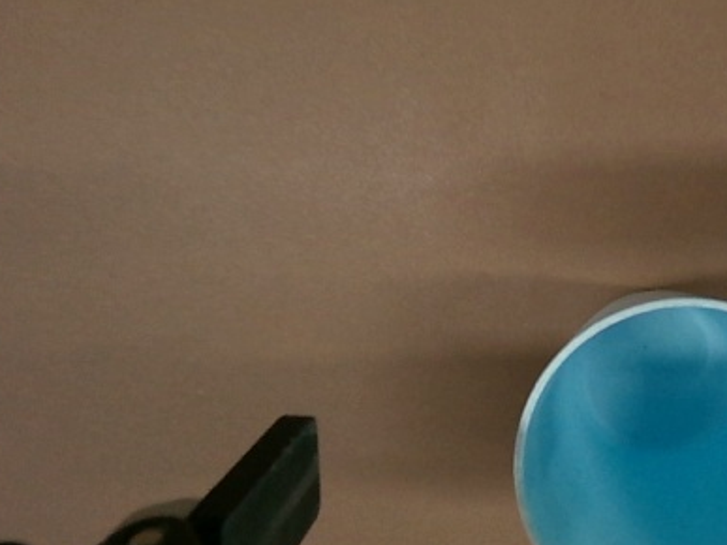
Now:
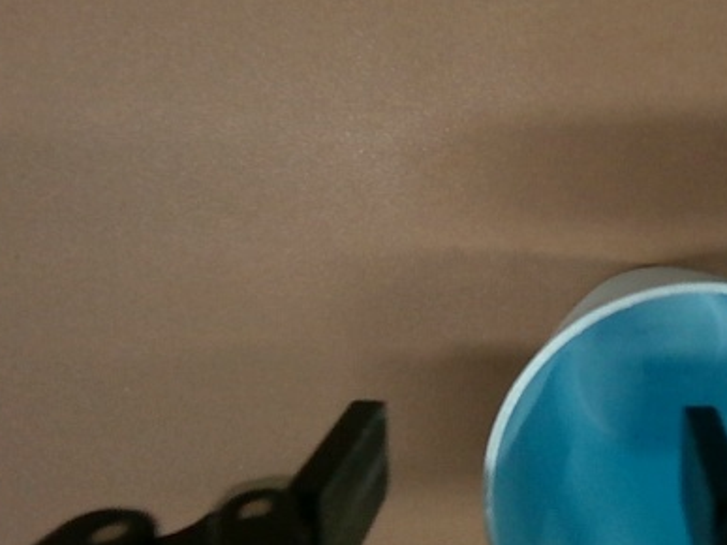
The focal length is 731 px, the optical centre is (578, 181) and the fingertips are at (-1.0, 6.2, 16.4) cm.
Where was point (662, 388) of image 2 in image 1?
[658, 393]
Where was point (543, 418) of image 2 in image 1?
[556, 415]
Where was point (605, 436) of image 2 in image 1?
[609, 434]
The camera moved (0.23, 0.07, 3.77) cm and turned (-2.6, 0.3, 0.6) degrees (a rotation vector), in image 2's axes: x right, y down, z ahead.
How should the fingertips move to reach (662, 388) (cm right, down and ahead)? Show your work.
In image 1: (658, 393)
Lens distortion: small
Without the rotation = (658, 393) rotated by (2.6, -0.3, -0.6) degrees = (655, 357)
Disparity in y = 357 - 388 = -31 px
Pixels from centre = 357 - 181 = 176 px
Depth = (focal length * move down - pixels from centre * move ahead) / disparity = (731 * 0.07 - 176 * 3.77) / (-31) = (51.17 - 663.52) / (-31) = -612.35 / (-31) = 19.8 cm
Right of the camera = (x - centre x) * depth / focal length = (662 - 578) * 19.8 / 731 = 2.3 cm
Down from the camera = (y - centre y) * depth / focal length = (388 - 181) * 19.8 / 731 = 5.6 cm
From the fingertips = (right, down, depth) - fingertips = (2.3, 5.6, 19.8) - (-1.0, 6.2, 16.4) = (3.3, -0.6, 3.4) cm
Between the fingers? no
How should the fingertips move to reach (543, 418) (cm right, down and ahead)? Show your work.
In image 1: (556, 415)
Lens distortion: small
Without the rotation = (556, 415) rotated by (2.6, -0.3, -0.6) degrees = (555, 379)
Disparity in y = 379 - 418 = -39 px
Pixels from centre = 379 - 181 = 198 px
Depth = (focal length * move down - pixels from centre * move ahead) / disparity = (731 * 0.07 - 198 * 3.77) / (-39) = (51.17 - 746.46) / (-39) = -695.29 / (-39) = 17.8 cm
Right of the camera = (x - centre x) * depth / focal length = (543 - 578) * 17.8 / 731 = -0.9 cm
Down from the camera = (y - centre y) * depth / focal length = (418 - 181) * 17.8 / 731 = 5.8 cm
From the fingertips = (right, down, depth) - fingertips = (-0.9, 5.8, 17.8) - (-1.0, 6.2, 16.4) = (0.1, -0.4, 1.4) cm
Between the fingers? maybe
